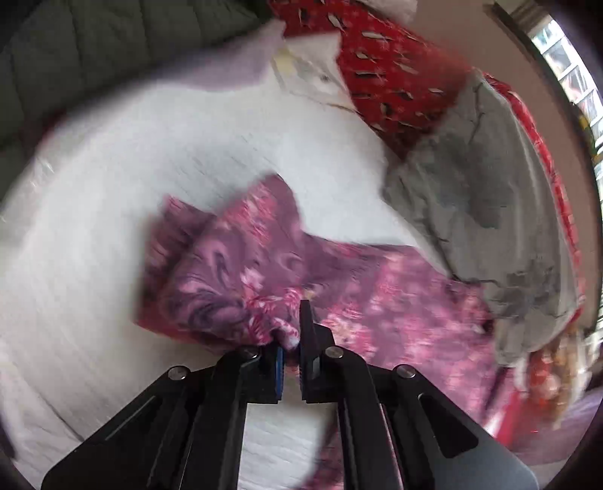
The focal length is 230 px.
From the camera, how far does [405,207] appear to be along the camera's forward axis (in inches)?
11.61

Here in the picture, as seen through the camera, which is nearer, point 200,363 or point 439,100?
point 200,363

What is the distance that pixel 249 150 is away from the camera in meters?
0.208

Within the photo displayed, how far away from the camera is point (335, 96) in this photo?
33.2 centimetres

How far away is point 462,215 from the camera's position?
0.272 m

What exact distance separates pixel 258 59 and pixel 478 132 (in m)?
0.347

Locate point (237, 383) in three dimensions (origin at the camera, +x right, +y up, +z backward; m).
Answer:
(-0.018, -0.042, -0.062)

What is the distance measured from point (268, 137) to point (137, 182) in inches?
5.51

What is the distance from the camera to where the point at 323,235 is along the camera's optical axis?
21.4cm

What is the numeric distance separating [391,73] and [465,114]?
0.159 meters

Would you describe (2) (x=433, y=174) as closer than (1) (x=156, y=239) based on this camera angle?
No

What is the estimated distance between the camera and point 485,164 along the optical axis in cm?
23.6

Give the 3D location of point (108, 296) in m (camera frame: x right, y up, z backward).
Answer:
(-0.127, -0.033, -0.118)

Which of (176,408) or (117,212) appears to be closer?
(176,408)

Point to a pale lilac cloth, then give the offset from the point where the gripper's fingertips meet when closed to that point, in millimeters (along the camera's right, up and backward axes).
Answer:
[241, 60], offset (-76, 305, -117)

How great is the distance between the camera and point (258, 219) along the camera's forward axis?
161 millimetres

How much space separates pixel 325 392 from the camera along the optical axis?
6.8 cm

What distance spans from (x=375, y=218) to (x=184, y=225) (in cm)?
20.5
